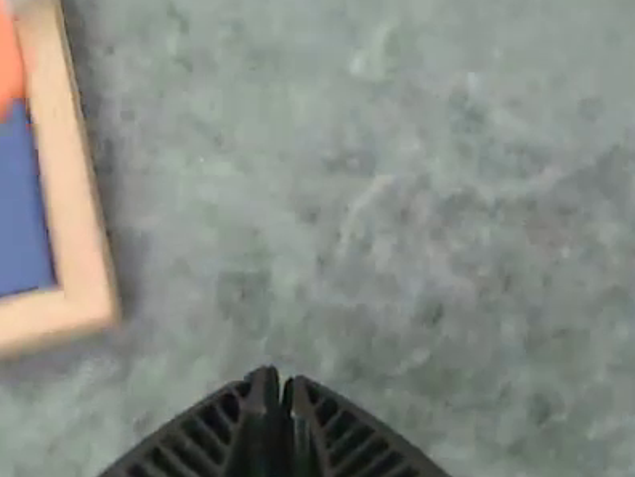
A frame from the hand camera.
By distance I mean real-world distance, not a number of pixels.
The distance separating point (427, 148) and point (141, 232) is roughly 7.9 cm.
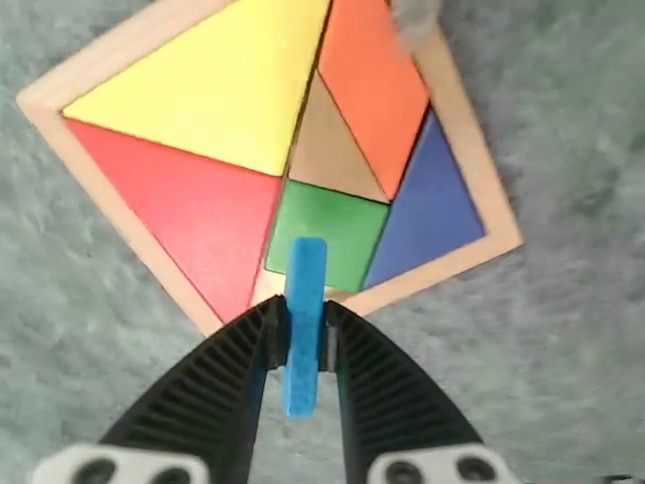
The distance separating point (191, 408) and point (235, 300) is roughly 9.9 cm.
